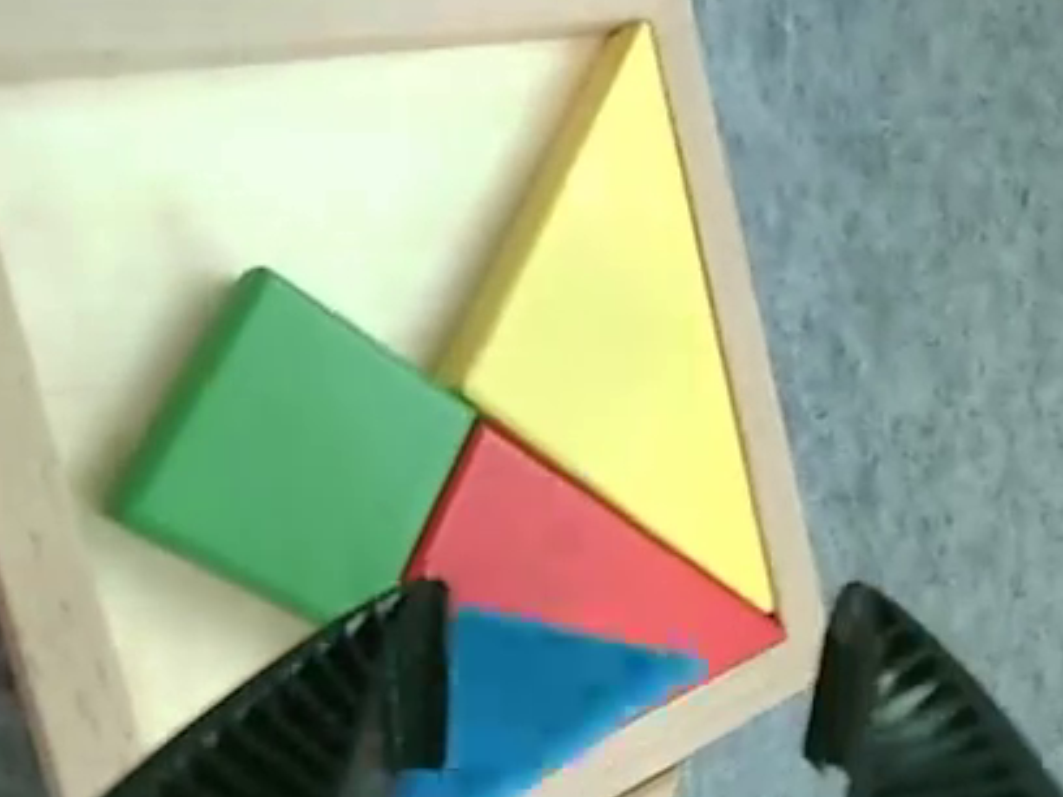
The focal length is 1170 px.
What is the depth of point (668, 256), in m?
0.18
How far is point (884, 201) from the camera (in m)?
0.23
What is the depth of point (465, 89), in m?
0.17
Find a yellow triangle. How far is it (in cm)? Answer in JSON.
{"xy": [644, 329], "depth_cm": 17.8}
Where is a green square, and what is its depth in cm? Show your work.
Position in the image: (295, 446)
Opposite edges: (172, 384), (423, 522)
Span in the image = sqrt((423 - 172)**2 + (522 - 384)**2) = 286 px
Physical span ~ 3.6 cm
Distance = focal length * physical span / span in the image = 1170 * 3.6 / 286 = 14.7 cm
